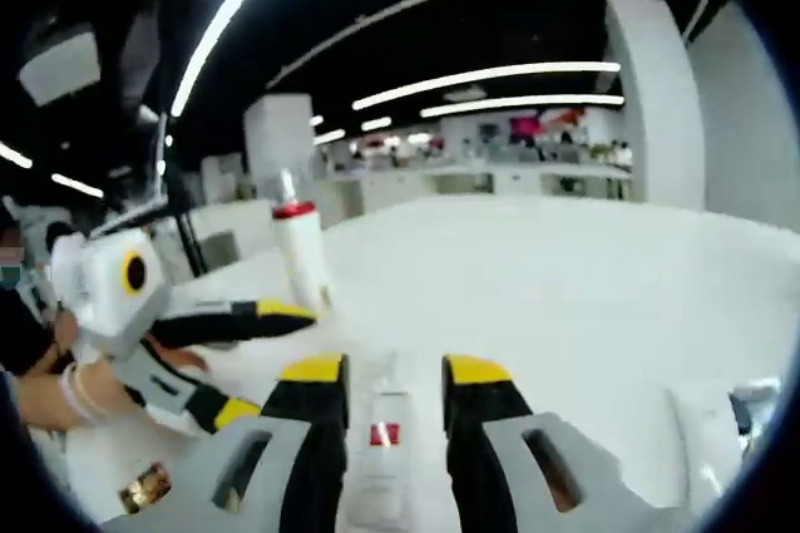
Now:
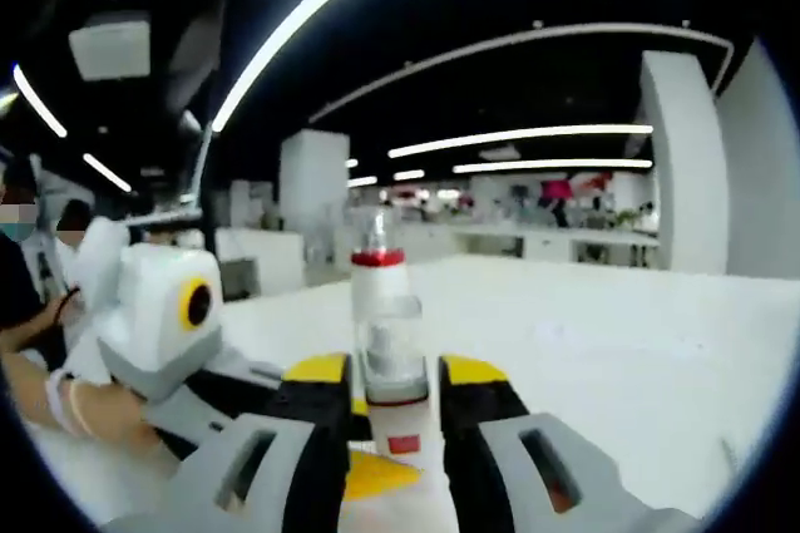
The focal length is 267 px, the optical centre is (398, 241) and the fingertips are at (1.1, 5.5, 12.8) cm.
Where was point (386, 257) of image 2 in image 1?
[299, 209]
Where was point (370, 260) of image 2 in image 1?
[286, 212]
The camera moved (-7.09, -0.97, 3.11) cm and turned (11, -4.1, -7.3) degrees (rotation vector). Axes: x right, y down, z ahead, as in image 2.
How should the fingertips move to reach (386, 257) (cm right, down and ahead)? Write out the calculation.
Same point in image 1: (299, 209)
Lens distortion: too large to triangulate
Depth by eye ≈ 21.0 cm
Right of the camera = (x - centre x) × depth / focal length = (386 - 398) × 21.0 / 267 = -0.9 cm
Down from the camera = (y - centre y) × depth / focal length = (257 - 241) × 21.0 / 267 = 1.3 cm
Offset = (right, down, depth) - fingertips = (-0.9, 1.3, 21.0) - (1.1, 5.5, 12.8) = (-2.0, -4.2, 8.2) cm
Would the fingertips close on that exact spot? no
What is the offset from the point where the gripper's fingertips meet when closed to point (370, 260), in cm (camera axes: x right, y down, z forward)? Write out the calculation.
Same point in image 1: (286, 212)
Lens distortion: too large to triangulate
Depth by eye ≈ 20.9 cm
Right of the camera = (x - centre x) × depth / focal length = (370 - 398) × 20.9 / 267 = -2.2 cm
Down from the camera = (y - centre y) × depth / focal length = (260 - 241) × 20.9 / 267 = 1.5 cm
Offset = (right, down, depth) - fingertips = (-2.2, 1.5, 20.9) - (1.1, 5.5, 12.8) = (-3.3, -4.0, 8.1) cm
Would the fingertips close on that exact spot? no
